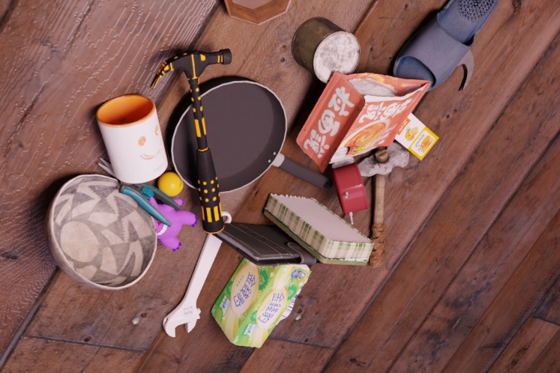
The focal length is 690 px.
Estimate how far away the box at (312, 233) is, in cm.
124.5
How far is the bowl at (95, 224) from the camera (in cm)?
103.2
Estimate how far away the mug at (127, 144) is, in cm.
101.2
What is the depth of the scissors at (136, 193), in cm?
107.3
